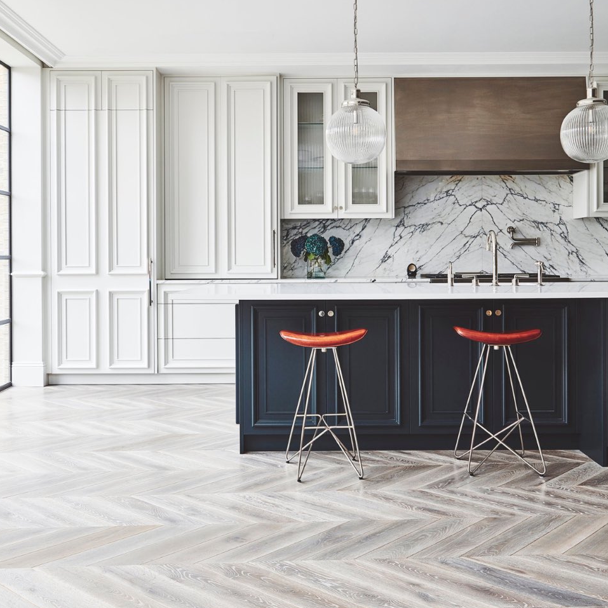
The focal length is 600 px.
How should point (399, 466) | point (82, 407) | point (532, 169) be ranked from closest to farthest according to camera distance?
point (399, 466)
point (82, 407)
point (532, 169)

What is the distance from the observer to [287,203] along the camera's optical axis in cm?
518

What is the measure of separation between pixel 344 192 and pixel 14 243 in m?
2.80

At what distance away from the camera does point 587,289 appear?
10.0 feet

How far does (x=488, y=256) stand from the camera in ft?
18.1

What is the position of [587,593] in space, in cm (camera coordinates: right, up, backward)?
(88, -90, -186)

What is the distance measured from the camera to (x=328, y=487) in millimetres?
2765

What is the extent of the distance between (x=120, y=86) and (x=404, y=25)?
7.74ft

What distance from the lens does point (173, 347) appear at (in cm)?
508

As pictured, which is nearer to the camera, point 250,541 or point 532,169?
point 250,541

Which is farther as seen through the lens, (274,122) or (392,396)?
(274,122)

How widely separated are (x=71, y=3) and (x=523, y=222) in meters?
4.11

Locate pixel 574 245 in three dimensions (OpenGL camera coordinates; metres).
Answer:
(2.52, 0.54, -5.54)

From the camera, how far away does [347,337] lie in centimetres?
281

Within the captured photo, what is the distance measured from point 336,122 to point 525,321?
1496mm

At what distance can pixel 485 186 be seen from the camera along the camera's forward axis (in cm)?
553

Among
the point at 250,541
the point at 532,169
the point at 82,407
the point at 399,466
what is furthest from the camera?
the point at 532,169

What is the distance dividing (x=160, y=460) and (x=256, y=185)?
270 cm

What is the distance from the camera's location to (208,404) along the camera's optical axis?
442 centimetres

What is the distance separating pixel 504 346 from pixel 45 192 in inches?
154

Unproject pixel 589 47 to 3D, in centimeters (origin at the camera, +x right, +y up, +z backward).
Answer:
(230, 206, -478)

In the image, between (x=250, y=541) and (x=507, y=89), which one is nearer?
(x=250, y=541)

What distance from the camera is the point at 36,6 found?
157 inches
